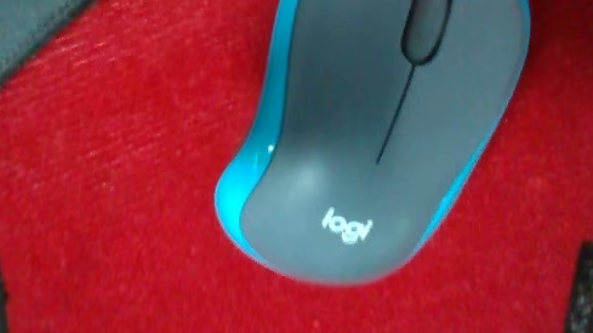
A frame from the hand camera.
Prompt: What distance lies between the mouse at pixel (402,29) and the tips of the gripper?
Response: 2.7 inches

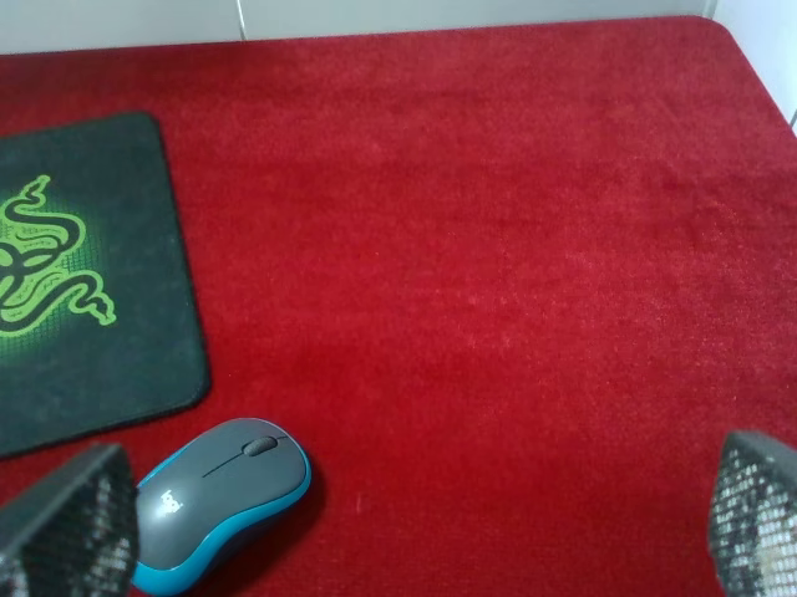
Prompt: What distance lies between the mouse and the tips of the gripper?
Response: 9.9 inches

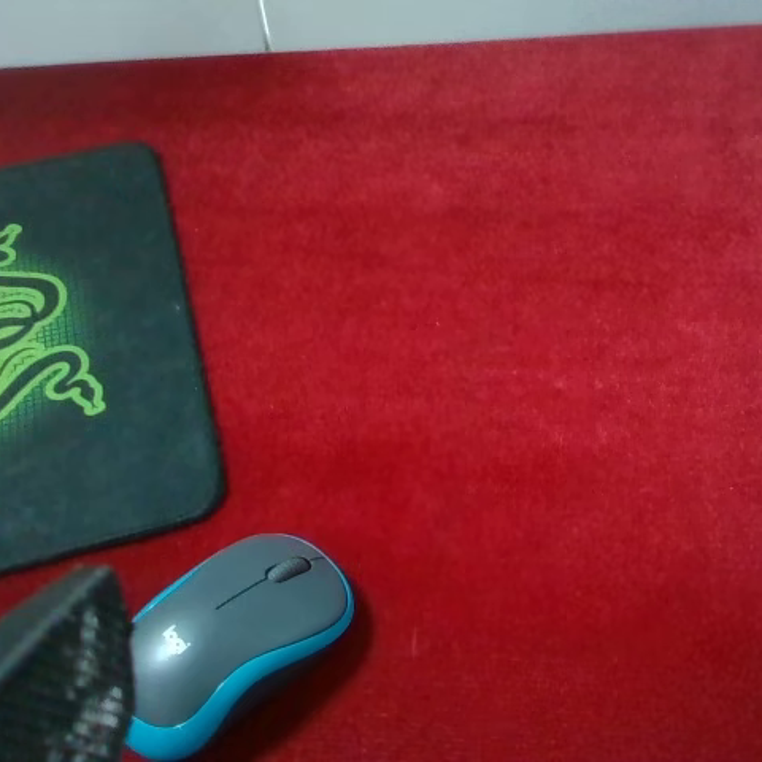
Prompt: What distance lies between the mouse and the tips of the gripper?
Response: 9.9 inches

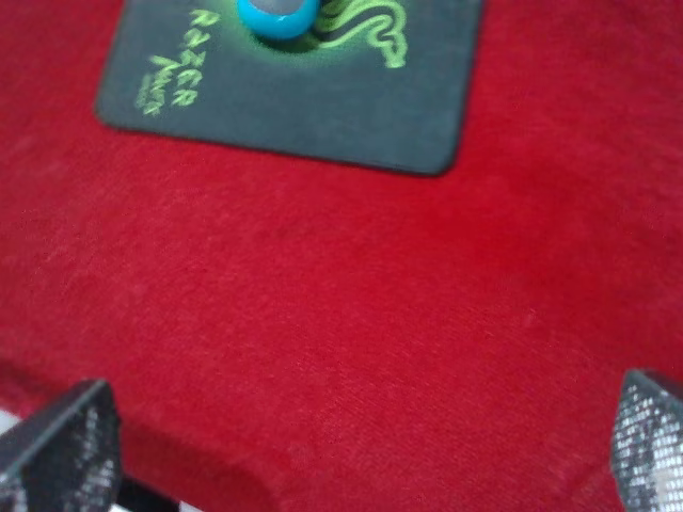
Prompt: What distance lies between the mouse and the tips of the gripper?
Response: 14.1 inches

